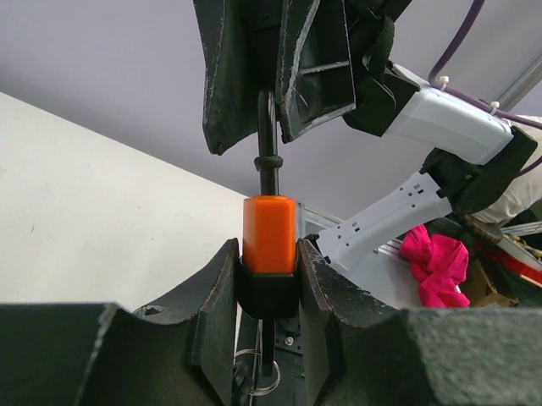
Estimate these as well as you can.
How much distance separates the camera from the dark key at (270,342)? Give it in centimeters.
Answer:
about 13.6cm
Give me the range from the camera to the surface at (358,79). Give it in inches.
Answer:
about 10.5in
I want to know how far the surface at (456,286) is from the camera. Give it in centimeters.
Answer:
about 83.5cm
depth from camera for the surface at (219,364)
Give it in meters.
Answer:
about 0.081m
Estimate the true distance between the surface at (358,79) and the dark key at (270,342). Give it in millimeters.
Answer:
about 217mm
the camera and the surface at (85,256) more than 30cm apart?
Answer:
yes
